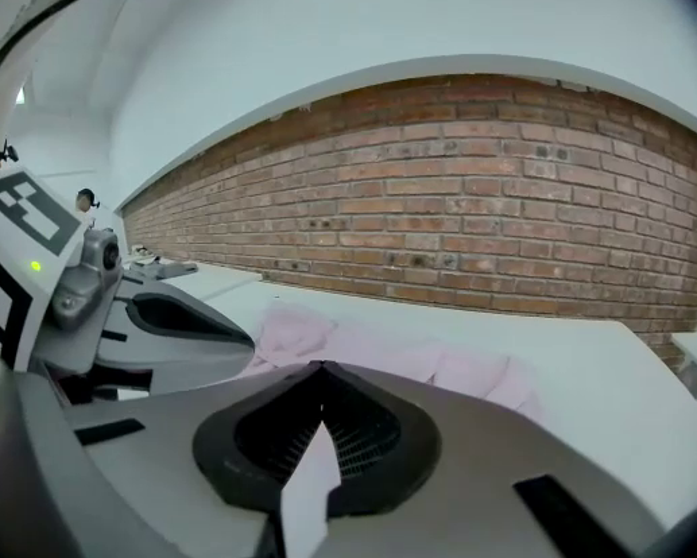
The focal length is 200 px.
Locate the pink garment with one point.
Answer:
[426, 355]

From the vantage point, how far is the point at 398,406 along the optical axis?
2.79 inches

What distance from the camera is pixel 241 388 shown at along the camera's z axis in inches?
3.00

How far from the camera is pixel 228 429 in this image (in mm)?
50

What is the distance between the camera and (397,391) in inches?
3.24

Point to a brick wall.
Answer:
(495, 213)

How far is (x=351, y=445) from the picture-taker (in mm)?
87

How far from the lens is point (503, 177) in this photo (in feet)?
1.19

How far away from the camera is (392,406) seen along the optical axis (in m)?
0.07

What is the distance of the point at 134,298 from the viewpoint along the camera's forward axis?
88 mm

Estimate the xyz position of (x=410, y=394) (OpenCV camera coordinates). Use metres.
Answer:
(0.027, 0.048, 0.080)

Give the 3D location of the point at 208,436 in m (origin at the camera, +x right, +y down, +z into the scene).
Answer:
(-0.040, 0.048, 0.044)
